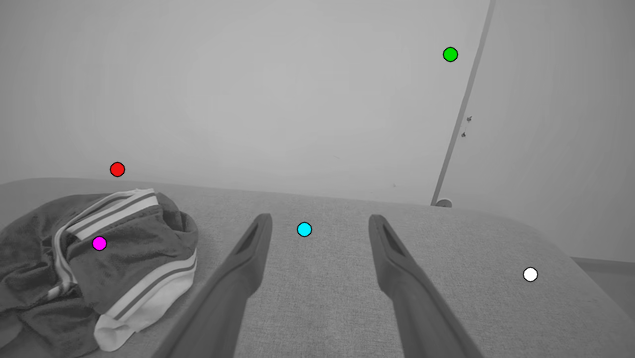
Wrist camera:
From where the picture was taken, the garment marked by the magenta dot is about 20.2 cm away.
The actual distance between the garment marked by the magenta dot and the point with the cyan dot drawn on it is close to 22.1 cm.
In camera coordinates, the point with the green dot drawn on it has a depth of 46.9 cm.
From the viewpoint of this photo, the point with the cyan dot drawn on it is 34.5 cm away.
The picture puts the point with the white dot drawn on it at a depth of 29.5 cm.
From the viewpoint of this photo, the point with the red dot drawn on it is 66.1 cm away.
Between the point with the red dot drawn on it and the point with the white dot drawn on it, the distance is 90.7 cm.
